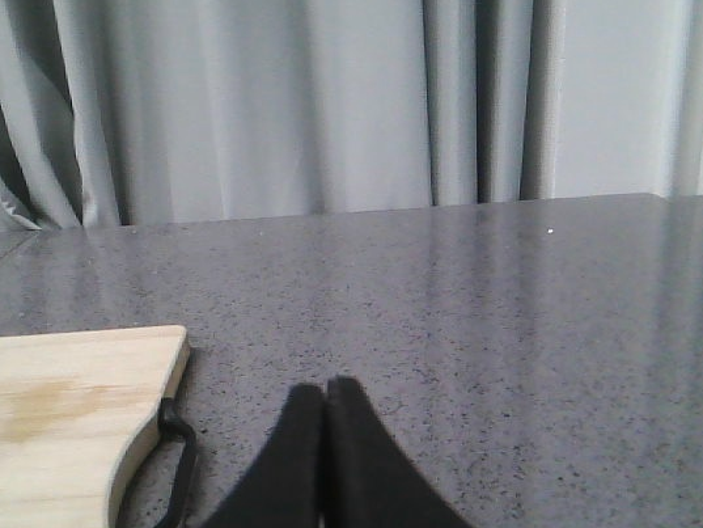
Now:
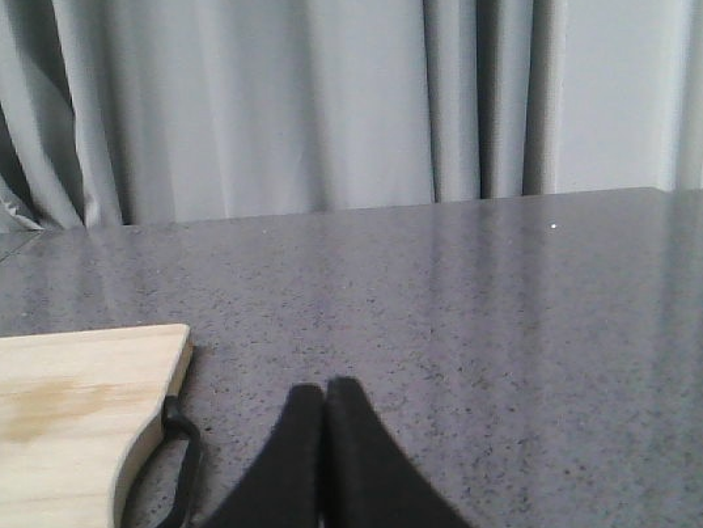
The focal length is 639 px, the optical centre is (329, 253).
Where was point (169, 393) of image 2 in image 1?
[166, 395]
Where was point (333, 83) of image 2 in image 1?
[332, 85]
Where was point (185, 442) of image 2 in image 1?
[181, 444]
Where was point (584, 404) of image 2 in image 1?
[579, 410]
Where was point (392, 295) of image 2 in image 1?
[389, 299]
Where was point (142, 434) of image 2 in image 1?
[138, 435]
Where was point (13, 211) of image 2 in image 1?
[11, 211]
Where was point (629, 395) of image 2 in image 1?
[623, 401]
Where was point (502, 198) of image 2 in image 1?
[499, 202]
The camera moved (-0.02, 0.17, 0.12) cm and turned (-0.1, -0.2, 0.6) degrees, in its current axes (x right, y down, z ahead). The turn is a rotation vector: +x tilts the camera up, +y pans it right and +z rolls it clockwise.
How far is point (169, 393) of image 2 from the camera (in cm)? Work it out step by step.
Same point in image 1: (166, 395)
Lens distortion: small
Corrected for the turn = (166, 395) rotated by (0.1, 0.2, -0.6) degrees = (170, 395)
Parallax in y = 395 − 393 = 2 px, too small to triangulate
Depth ≈ 32.6 cm
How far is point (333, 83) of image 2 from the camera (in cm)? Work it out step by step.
Same point in image 1: (332, 85)
Lens distortion: small
Corrected for the turn = (332, 85) rotated by (0.1, 0.2, -0.6) degrees = (332, 84)
Parallax in x = 332 − 333 = -1 px, too small to triangulate
Depth ≈ 68.1 cm
